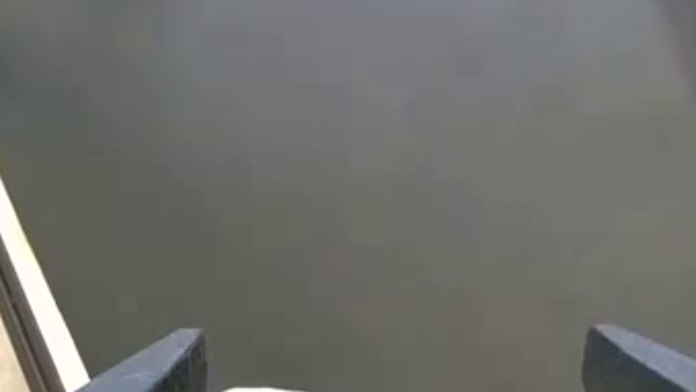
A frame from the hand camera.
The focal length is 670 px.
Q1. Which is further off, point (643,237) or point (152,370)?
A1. point (643,237)

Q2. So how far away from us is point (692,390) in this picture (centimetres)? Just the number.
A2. 8.1

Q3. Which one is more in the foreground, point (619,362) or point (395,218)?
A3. point (619,362)

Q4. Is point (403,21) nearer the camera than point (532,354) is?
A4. No

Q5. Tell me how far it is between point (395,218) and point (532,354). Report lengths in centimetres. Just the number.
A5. 8.9

